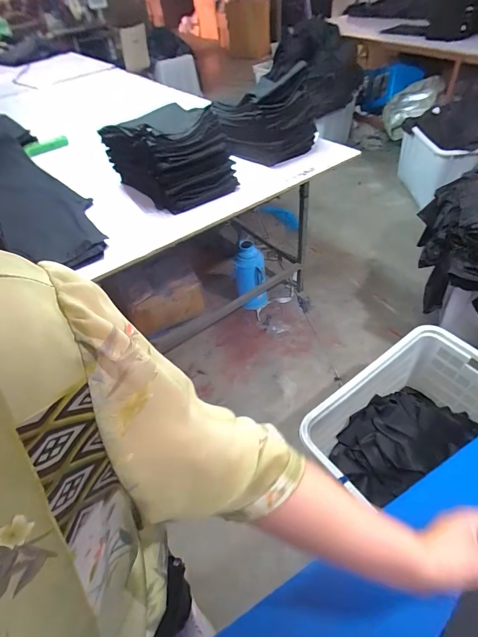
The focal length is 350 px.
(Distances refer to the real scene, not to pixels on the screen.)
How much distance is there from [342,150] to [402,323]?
0.93 metres

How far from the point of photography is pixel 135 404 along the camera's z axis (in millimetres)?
209

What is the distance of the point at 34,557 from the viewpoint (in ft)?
0.58

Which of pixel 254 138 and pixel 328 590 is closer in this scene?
pixel 328 590

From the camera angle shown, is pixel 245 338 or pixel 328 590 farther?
pixel 245 338

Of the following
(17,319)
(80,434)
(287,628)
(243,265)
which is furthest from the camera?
(243,265)

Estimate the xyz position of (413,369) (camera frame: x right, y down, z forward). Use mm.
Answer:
(693, 204, 1396)

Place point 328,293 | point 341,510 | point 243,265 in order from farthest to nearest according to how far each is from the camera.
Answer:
1. point 328,293
2. point 243,265
3. point 341,510

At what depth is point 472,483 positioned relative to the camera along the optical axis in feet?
1.84

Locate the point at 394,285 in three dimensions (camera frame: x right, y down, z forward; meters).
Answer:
(0.838, -0.176, 1.891)

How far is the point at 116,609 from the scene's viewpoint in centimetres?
24.5

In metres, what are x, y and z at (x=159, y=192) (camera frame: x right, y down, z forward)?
(-0.248, -0.396, 1.097)

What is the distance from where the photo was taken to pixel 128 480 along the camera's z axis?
221 millimetres

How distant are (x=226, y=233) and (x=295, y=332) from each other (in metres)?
0.85

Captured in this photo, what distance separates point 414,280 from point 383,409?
846 mm

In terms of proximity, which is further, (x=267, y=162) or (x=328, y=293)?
(x=328, y=293)

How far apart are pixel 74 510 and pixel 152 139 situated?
1007 millimetres

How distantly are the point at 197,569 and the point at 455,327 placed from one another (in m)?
1.36

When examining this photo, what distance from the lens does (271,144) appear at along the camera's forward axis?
1231 millimetres

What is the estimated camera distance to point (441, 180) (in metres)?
2.17

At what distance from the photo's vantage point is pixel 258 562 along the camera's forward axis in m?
1.15

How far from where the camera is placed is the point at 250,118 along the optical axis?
119.4 cm

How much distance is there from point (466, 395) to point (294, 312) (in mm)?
873
